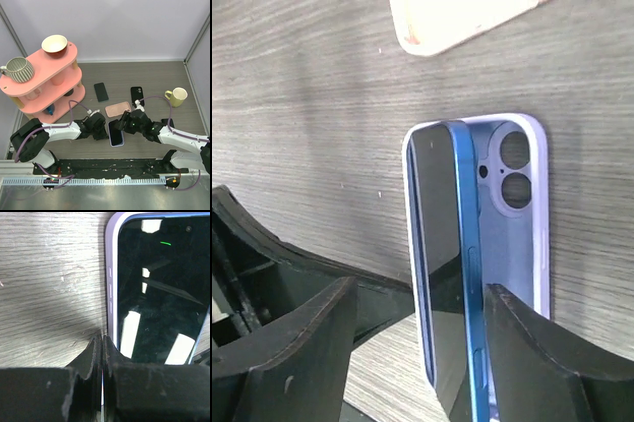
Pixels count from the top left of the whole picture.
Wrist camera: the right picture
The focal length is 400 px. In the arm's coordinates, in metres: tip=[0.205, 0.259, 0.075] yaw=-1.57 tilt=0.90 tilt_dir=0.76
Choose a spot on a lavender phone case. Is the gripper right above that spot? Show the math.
Lavender phone case: pixel (516, 218)
Going straight down, the gripper lands at: (495, 259)
Gap right in the picture ≈ 0.009 m
Gap up in the picture ≈ 0.021 m
Picture right, in the arm's axes = (cos(yaw), sin(yaw)) = (cos(-1.57), sin(-1.57)) = (0.001, -1.000)
Picture up, in the arm's axes = (-sin(yaw), cos(yaw)) = (1.000, 0.001)
Move = gap right × picture right + gap up × picture up = 0.009 × (0.001, -1.000) + 0.021 × (1.000, 0.001) = (0.021, -0.009) m
Goal = tip + move = (0.205, 0.259) + (0.021, -0.009) = (0.226, 0.250) m
Length of the move = √(0.021² + (-0.009)²) = 0.023 m
Lined up (within 0.02 m)? 0.023 ≥ 0.02, so no
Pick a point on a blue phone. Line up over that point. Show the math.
Blue phone: pixel (455, 307)
Going straight down, the gripper lands at: (495, 259)
Gap right in the picture ≈ 0.009 m (measured in the arm's xy plane; from this camera angle, the point appears left of the landing spot)
Gap up in the picture ≈ -0.008 m
Picture right, in the arm's axes = (cos(yaw), sin(yaw)) = (cos(-1.57), sin(-1.57)) = (0.001, -1.000)
Picture up, in the arm's axes = (-sin(yaw), cos(yaw)) = (1.000, 0.001)
Move = gap right × picture right + gap up × picture up = 0.009 × (0.001, -1.000) + (-0.008) × (1.000, 0.001) = (-0.008, -0.009) m
Goal = tip + move = (0.205, 0.259) + (-0.008, -0.009) = (0.197, 0.250) m
Length of the move = √((-0.008)² + (-0.009)²) = 0.012 m
Lined up to begin with (within 0.02 m)? 0.012 < 0.02, so yes
